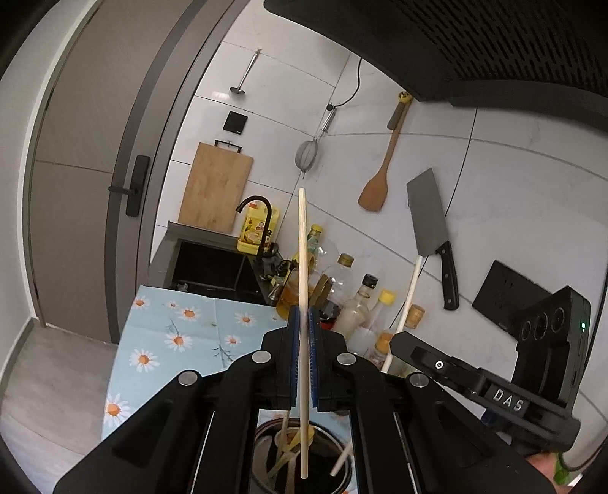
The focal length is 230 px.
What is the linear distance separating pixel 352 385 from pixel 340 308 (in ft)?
1.583

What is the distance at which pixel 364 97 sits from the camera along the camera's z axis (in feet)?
2.354

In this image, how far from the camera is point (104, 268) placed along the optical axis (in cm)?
87.4

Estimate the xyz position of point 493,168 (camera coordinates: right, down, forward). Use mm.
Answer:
(345, -158, 307)

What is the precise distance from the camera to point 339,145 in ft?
2.650

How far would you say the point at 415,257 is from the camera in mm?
453

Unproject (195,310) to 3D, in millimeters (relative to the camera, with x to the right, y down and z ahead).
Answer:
(-283, 143, 544)

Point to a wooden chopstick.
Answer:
(303,266)

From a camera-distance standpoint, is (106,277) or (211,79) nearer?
(211,79)

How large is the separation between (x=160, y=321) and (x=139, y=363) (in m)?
0.139

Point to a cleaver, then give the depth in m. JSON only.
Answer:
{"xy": [429, 217], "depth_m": 0.420}

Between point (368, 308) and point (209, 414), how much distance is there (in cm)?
48.2

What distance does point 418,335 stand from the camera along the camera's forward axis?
401 millimetres

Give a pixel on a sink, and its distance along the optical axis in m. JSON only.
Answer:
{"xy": [209, 266], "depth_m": 0.980}

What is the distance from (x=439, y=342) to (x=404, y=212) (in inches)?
11.52

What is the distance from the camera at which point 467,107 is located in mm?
350

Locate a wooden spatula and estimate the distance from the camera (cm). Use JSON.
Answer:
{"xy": [376, 190], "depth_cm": 57.8}

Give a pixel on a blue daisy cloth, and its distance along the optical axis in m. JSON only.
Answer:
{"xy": [167, 334], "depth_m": 0.422}

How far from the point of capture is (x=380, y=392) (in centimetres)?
6.2

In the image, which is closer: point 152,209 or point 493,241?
point 493,241

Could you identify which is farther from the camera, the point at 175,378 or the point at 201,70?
the point at 201,70

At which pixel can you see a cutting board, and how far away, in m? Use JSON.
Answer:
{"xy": [217, 190], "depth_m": 0.942}

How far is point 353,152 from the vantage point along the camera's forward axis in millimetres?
721
